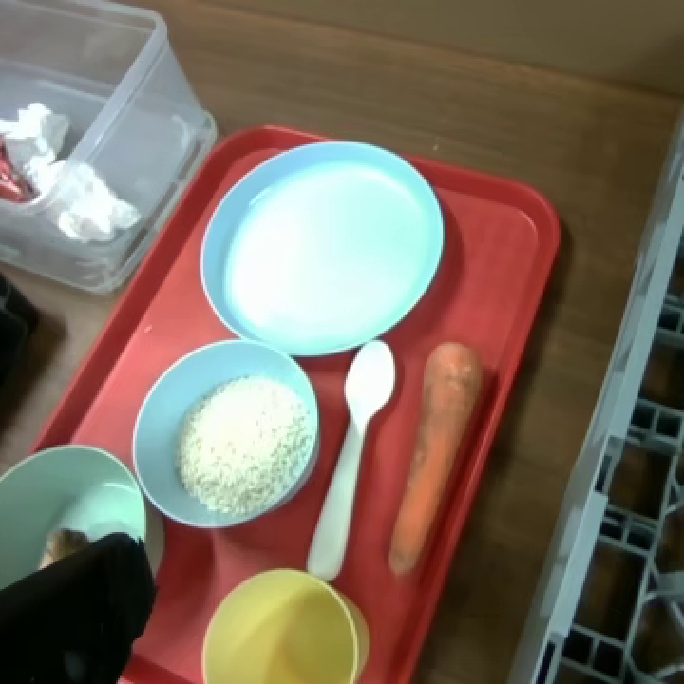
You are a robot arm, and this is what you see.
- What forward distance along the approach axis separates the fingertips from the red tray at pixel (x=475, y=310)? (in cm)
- 34.1 cm
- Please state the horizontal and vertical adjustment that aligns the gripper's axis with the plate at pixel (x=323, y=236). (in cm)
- left 8.9 cm; down 5.4 cm
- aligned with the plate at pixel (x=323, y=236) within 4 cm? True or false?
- false
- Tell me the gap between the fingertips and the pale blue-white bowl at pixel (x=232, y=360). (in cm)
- 34.6 cm
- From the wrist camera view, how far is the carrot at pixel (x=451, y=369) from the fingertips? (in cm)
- 29.6 cm
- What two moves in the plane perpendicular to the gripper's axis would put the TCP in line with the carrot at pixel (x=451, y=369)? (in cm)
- right 0.9 cm; down 10.7 cm
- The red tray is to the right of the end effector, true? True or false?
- true
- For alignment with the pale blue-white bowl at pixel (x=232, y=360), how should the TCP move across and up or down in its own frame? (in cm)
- left 13.7 cm; down 11.2 cm
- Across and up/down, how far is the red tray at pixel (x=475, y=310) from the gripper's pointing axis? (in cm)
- right 2.7 cm; down 9.3 cm
